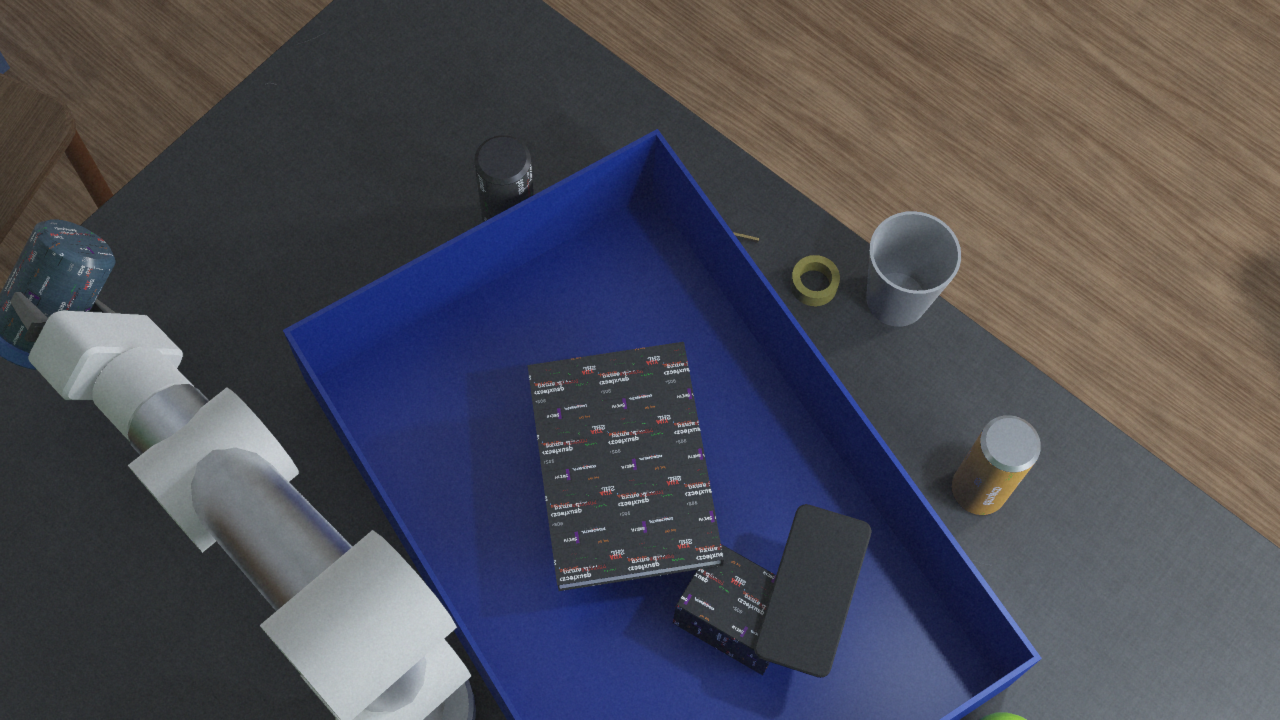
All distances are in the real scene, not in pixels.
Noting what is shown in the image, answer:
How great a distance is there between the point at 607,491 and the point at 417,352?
0.856 ft

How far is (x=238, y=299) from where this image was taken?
1606mm

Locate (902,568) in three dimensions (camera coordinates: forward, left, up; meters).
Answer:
(1.514, -0.244, -0.194)

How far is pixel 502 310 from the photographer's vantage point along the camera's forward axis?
1605 mm

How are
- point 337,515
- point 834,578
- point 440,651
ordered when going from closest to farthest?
1. point 440,651
2. point 834,578
3. point 337,515

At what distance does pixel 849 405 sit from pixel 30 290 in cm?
71.8

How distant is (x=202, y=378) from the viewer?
5.159 ft

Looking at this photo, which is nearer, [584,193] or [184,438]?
[184,438]

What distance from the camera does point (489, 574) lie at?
1.502 meters

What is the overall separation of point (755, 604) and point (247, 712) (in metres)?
0.462

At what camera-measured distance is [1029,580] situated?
1516 millimetres

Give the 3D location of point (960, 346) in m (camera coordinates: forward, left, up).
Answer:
(1.606, -0.316, 0.013)

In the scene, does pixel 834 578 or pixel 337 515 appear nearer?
pixel 834 578

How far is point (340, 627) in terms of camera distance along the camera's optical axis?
1089mm

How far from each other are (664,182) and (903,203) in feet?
3.614

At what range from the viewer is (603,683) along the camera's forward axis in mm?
1466

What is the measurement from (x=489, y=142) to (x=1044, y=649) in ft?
2.281

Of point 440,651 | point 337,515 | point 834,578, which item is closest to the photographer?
point 440,651

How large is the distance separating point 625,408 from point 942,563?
1.038 ft

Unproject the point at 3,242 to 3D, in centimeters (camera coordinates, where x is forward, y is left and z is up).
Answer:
(256.0, 100.1, 18.5)

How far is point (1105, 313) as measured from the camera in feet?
8.402

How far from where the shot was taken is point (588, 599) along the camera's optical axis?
58.86 inches
